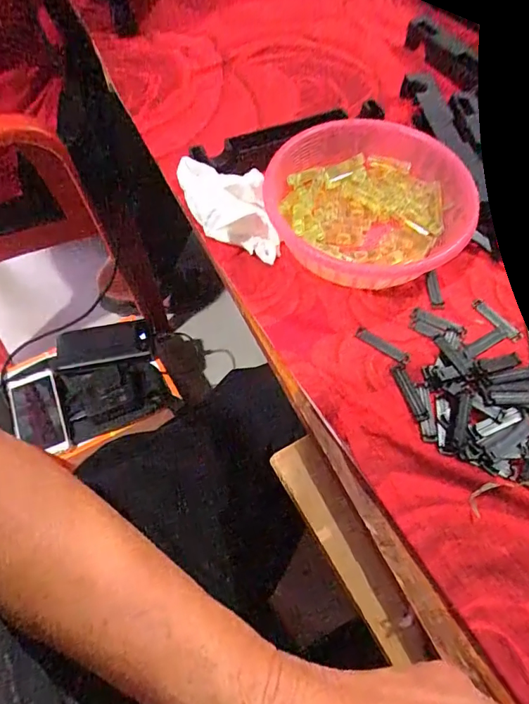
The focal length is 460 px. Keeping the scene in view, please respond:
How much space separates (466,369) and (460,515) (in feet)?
0.351

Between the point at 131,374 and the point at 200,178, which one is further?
the point at 131,374

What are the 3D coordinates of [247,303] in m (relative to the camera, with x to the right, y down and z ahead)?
(-0.014, -0.039, 0.377)

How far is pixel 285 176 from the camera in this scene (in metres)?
0.409

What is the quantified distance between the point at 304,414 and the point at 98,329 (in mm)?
521

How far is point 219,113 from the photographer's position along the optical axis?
1.683ft

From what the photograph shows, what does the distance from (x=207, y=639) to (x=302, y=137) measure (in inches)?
15.00

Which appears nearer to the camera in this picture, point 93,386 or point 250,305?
point 250,305

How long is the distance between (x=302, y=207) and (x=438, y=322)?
0.152 metres

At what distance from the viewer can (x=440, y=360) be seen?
354 mm

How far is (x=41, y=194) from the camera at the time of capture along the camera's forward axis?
1.924 feet

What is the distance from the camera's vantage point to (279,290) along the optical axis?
385 millimetres

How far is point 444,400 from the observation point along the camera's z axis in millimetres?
339

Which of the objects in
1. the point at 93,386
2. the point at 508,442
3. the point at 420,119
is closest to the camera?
the point at 508,442

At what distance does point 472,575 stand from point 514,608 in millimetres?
28

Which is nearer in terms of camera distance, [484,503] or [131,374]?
[484,503]

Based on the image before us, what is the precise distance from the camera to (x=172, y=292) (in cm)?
93.5

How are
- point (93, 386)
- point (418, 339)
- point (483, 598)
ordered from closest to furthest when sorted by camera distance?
point (483, 598) < point (418, 339) < point (93, 386)

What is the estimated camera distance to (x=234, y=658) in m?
0.172

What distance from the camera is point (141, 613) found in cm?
18.2

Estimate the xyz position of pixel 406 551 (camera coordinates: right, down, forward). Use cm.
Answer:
(9.2, 12.9, 29.7)

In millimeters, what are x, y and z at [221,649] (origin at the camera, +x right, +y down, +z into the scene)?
(-16, 112, 174)

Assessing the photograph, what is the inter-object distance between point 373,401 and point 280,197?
0.638 feet
